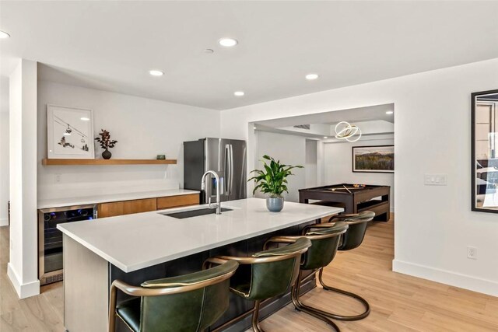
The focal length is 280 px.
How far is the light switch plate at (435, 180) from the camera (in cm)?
329.7
